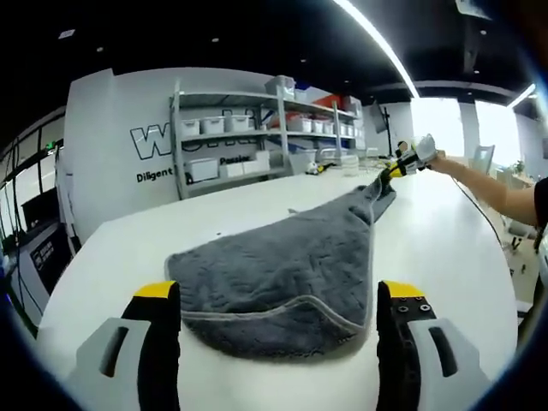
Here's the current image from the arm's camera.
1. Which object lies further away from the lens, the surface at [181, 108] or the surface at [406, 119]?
Depth comparison of the surface at [181, 108] and the surface at [406, 119]: the farther is the surface at [406, 119].
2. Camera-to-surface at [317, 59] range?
The distance between the lens and the surface at [317, 59] is 2.51 meters.
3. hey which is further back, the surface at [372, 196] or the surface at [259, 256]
Of the surface at [372, 196] and the surface at [259, 256], the more remote from the camera is the surface at [372, 196].
